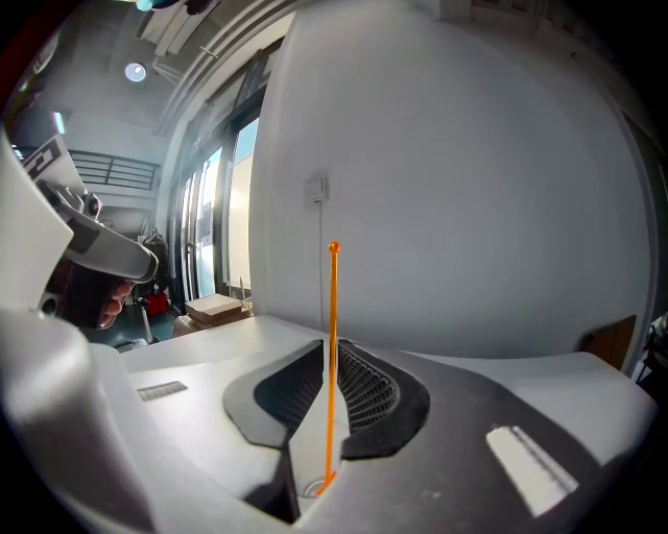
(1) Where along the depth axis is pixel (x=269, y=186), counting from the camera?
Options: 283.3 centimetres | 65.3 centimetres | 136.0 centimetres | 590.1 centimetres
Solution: 65.3 centimetres
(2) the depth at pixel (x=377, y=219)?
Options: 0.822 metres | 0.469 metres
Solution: 0.469 metres
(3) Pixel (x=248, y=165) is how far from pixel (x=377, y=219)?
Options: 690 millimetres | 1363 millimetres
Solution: 1363 millimetres
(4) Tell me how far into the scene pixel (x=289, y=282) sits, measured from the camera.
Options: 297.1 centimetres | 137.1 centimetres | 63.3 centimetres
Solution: 63.3 centimetres
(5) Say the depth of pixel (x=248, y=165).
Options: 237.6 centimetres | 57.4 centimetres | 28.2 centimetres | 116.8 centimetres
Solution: 116.8 centimetres
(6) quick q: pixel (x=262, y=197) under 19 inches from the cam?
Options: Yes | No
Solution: No
